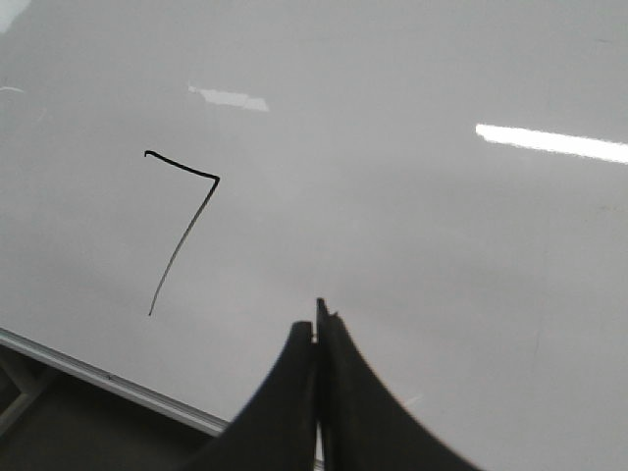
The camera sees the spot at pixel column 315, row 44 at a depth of 14in.
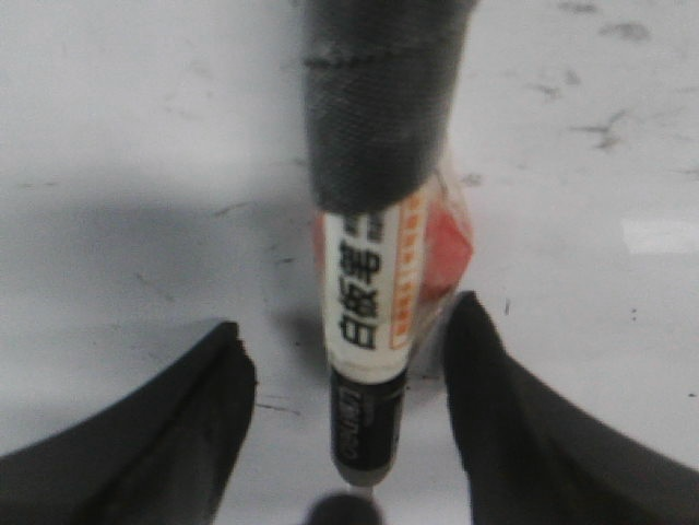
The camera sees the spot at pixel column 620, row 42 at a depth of 3in.
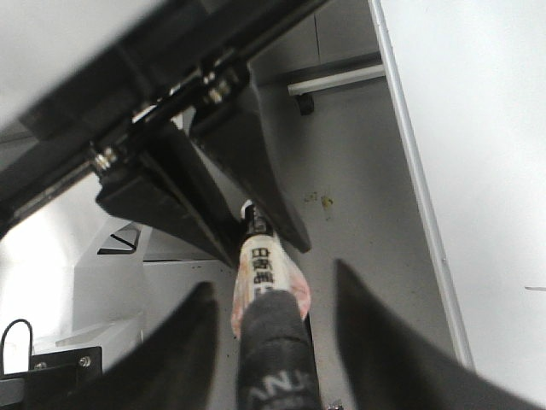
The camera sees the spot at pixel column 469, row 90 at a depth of 15in.
